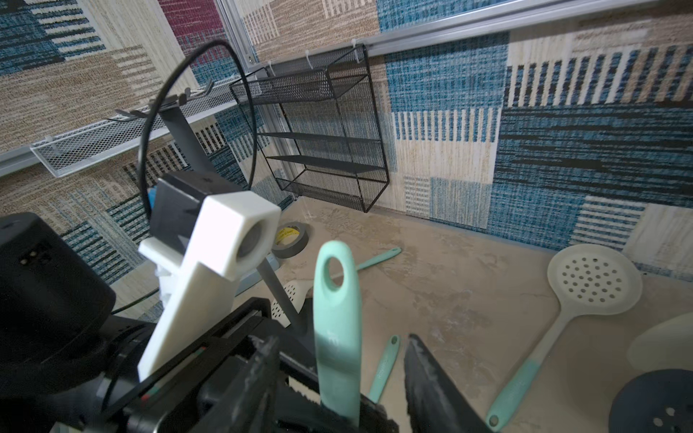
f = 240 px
[request] What's the depth of the spot at x=247, y=226 in this frame?
[reply] 10.7 cm
[request] Looking from the camera, how much further away is the table near x=469, y=303 than the mint handle near x=336, y=299?
[reply] 33.0 cm
[request] Please report the distance between the lens and the spot at x=631, y=158.
[reply] 36.1 cm
[request] What's farther from the viewpoint: the spot at x=414, y=57 or the spot at x=308, y=235?
[reply] The spot at x=308, y=235
[request] Tell me if the spot at x=179, y=404 is nearer to the camera than 6 cm.
[reply] No
[request] Need depth of the spot at x=511, y=261 from the camera.
[reply] 47.5 cm
